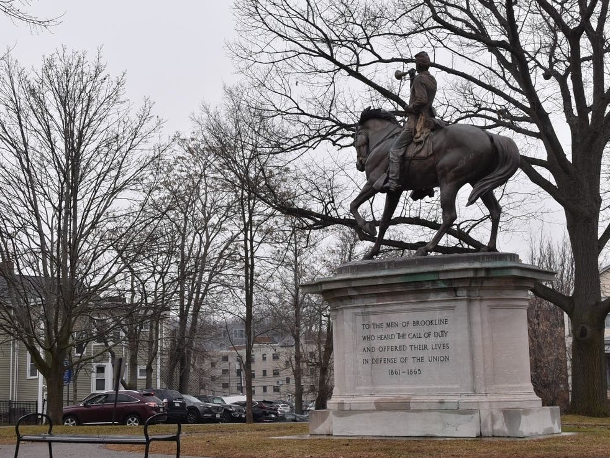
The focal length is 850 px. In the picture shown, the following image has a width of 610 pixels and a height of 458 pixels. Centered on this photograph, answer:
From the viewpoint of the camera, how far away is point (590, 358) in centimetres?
2210

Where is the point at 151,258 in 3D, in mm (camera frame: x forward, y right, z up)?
(28879, -5224, -1007)

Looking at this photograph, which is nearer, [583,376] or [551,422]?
[551,422]

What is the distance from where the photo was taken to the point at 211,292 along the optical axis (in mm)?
36702

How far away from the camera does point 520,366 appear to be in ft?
44.1

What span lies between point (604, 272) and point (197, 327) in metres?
22.4

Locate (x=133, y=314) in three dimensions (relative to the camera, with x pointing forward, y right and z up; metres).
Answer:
(28.94, -5.85, -2.92)

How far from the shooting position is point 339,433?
13.9 meters

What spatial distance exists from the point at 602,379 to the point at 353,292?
36.1 feet

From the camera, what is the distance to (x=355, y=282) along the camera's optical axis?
14.1 metres

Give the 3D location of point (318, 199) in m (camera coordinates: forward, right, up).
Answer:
(24.37, 0.38, 0.85)

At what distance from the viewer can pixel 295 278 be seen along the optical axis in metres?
46.8

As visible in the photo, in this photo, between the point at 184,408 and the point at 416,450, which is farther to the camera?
the point at 184,408

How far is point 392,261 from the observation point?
14030 mm

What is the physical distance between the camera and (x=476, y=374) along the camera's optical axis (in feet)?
43.2

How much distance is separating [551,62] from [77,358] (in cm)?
3652

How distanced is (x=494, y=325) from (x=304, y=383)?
204ft

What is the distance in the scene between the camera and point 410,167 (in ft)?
47.7

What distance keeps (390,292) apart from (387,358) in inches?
42.1

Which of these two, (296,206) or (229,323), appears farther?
(229,323)

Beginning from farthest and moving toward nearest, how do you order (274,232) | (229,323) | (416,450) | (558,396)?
(229,323) → (558,396) → (274,232) → (416,450)

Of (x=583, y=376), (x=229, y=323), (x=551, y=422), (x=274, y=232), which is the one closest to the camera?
(x=551, y=422)

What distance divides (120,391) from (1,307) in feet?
18.1
